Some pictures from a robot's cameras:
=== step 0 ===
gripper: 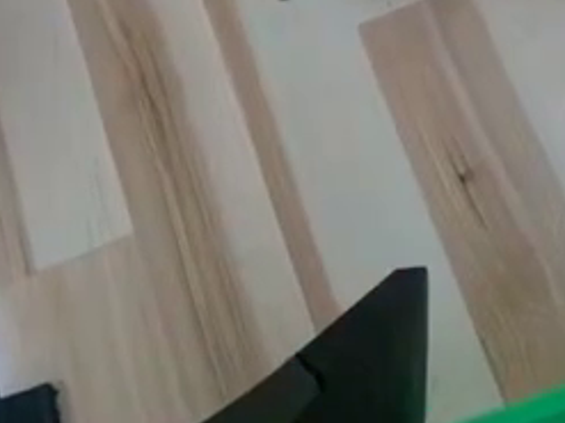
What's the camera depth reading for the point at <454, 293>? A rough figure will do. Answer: 214mm
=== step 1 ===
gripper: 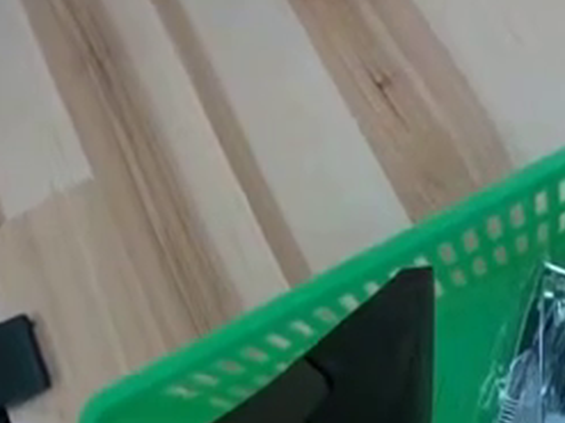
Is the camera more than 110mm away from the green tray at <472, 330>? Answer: yep
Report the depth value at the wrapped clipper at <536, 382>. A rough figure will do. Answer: 206mm
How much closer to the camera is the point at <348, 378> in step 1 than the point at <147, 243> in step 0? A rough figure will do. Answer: 172mm
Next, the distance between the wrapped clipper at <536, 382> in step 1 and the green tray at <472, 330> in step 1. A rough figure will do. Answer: 25mm
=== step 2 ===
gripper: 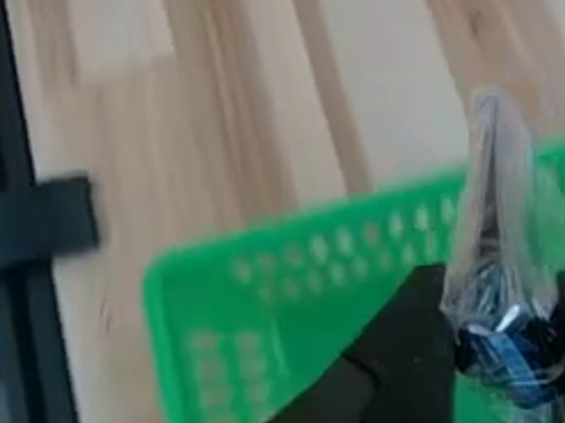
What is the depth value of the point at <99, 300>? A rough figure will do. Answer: 252mm
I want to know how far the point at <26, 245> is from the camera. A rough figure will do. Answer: 252mm
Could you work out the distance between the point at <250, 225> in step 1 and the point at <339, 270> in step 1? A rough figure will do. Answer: 75mm
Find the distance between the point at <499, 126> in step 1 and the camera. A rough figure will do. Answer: 235mm
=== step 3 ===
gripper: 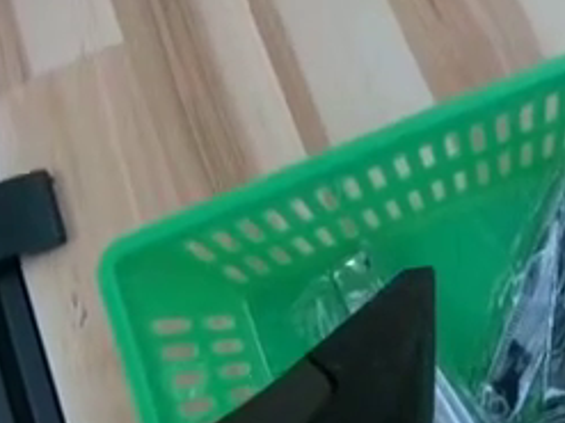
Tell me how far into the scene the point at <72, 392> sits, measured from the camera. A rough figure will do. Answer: 246mm
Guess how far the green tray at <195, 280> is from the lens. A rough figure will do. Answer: 210mm
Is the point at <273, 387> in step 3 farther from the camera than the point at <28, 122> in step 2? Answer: nope
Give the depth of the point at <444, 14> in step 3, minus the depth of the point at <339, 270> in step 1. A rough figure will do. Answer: 56mm
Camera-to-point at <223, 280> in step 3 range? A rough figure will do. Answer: 218mm
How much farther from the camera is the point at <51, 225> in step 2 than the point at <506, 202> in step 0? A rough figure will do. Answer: 39mm
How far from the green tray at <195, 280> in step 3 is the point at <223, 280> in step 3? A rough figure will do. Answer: 10mm
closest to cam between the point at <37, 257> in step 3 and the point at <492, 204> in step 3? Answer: the point at <492, 204> in step 3
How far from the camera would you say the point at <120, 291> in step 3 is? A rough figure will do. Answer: 184mm
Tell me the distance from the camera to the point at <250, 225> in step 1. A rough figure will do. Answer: 252mm
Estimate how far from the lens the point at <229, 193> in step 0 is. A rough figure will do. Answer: 238mm
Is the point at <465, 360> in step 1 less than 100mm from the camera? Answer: nope
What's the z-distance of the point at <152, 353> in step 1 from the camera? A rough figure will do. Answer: 251mm
